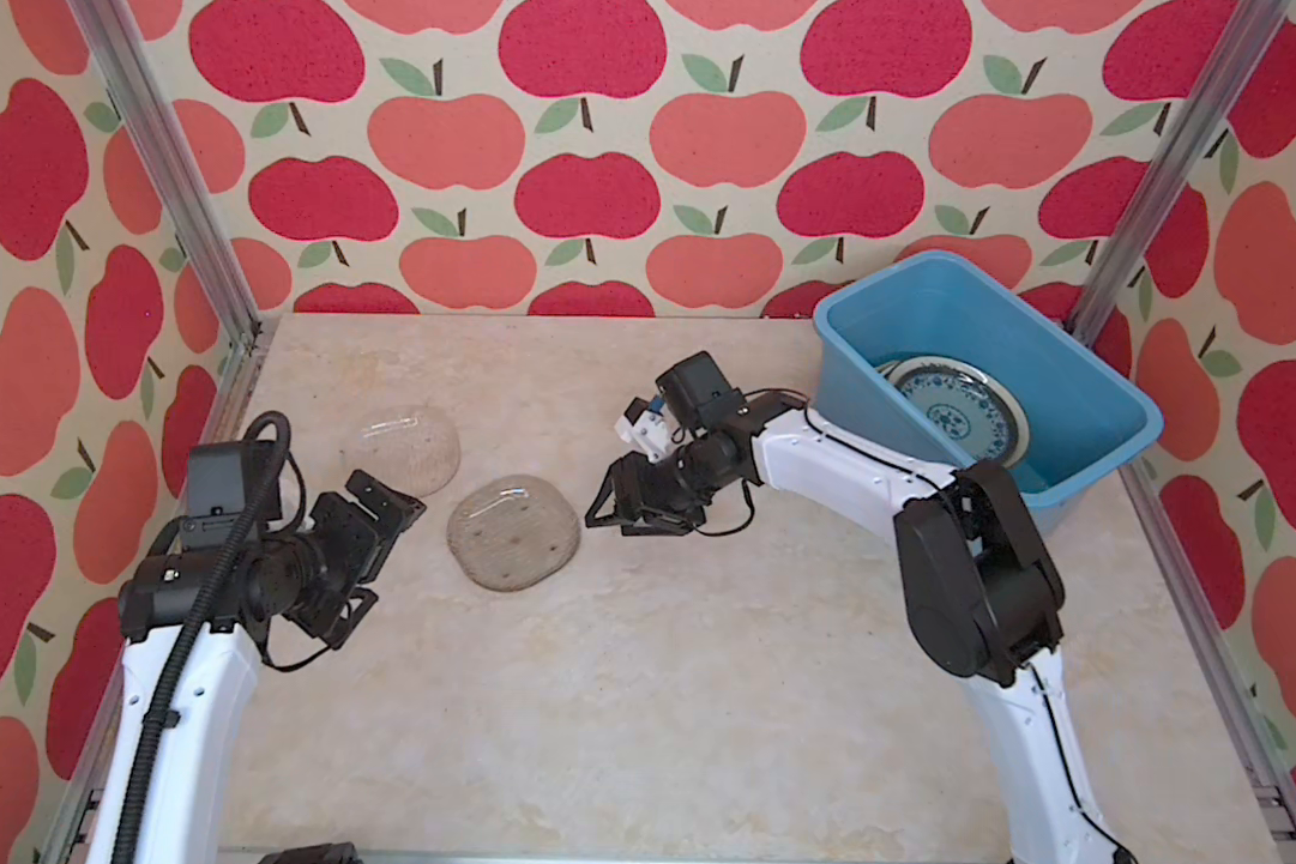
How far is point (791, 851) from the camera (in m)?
0.808
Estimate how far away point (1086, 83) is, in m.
1.004
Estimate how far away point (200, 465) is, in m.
0.587
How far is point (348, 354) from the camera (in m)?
1.204
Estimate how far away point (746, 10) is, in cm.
95.2
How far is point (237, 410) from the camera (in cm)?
116.1
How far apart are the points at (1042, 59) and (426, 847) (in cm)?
105.3
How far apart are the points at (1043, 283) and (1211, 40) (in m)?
0.352
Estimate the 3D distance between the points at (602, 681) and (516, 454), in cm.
31.1
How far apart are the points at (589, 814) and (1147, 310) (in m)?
0.929
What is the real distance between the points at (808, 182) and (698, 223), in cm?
14.8
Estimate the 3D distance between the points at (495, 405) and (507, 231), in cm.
23.1
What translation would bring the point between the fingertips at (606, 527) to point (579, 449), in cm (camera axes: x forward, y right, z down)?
12.5, -3.4, -8.0
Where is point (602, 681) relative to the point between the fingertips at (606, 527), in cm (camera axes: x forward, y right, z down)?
-5.9, -0.3, 15.1
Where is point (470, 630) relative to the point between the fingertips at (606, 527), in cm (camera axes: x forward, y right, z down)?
-2.3, -14.6, 10.8
